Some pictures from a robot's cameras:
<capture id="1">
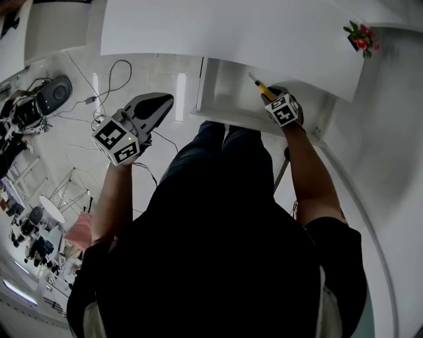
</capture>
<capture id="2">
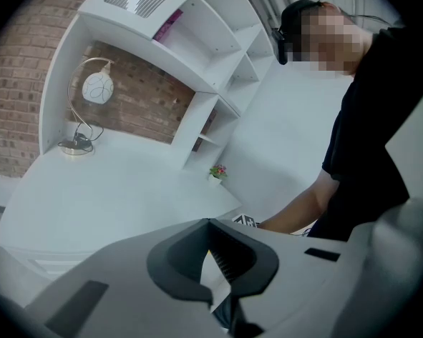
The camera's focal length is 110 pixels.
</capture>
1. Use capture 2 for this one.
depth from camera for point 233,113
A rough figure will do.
702 mm.
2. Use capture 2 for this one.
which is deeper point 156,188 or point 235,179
Point 235,179.
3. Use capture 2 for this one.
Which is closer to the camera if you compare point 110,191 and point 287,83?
Point 110,191.
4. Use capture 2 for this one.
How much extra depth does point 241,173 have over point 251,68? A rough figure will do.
369 mm.
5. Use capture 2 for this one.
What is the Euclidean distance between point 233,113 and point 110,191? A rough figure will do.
806 mm.
